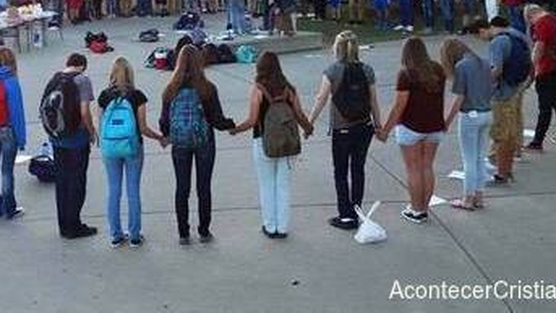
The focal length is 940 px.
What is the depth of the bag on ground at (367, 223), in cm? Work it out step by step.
Endpoints: (376, 201), (376, 242)
Actual span ≈ 33.1 cm
Span in pixels = 242 − 201 = 41 px
Distance = focal length × actual span / span in pixels = 940 × 33.1 / 41 = 758.9 cm
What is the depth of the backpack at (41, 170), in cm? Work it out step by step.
Endpoints: (41, 155), (41, 182)
Actual span ≈ 28.1 cm
Span in pixels = 182 − 155 = 27 px
Distance = focal length × actual span / span in pixels = 940 × 28.1 / 27 = 978.3 cm
